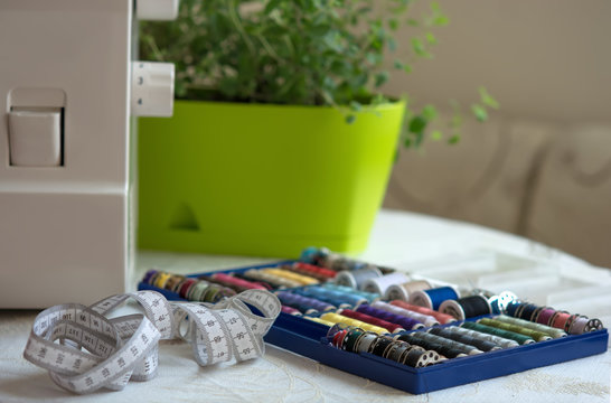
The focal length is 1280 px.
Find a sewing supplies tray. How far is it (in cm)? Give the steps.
Location: (410, 375)
Endpoints: (138, 284), (601, 352)
Span in the image = sqrt((601 - 138)^2 + (352 - 284)^2) = 468 px
Physical span ≈ 31.9 cm
Distance = focal length * physical span / span in the image = 1280 * 31.9 / 468 = 87.2 cm
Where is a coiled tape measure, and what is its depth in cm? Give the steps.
Location: (140, 337)
Endpoints: (24, 353), (279, 312)
Span in the image = sqrt((279 - 24)^2 + (353 - 312)^2) = 258 px
Physical span ≈ 17.8 cm
Distance = focal length * physical span / span in the image = 1280 * 17.8 / 258 = 88.3 cm
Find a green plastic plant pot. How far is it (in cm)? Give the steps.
Location: (263, 177)
Endpoints: (140, 188), (391, 166)
Span in the image = sqrt((391 - 140)^2 + (188 - 166)^2) = 252 px
Physical span ≈ 24.1 cm
Distance = focal length * physical span / span in the image = 1280 * 24.1 / 252 = 122.4 cm
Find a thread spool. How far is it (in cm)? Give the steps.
Location: (447, 343)
Endpoints: (412, 333), (481, 353)
Span in the image = sqrt((481 - 412)^2 + (353 - 333)^2) = 72 px
Physical span ≈ 4.9 cm
Distance = focal length * physical span / span in the image = 1280 * 4.9 / 72 = 87.1 cm
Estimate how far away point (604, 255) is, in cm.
168.2
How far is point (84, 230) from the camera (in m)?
0.947
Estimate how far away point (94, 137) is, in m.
0.958
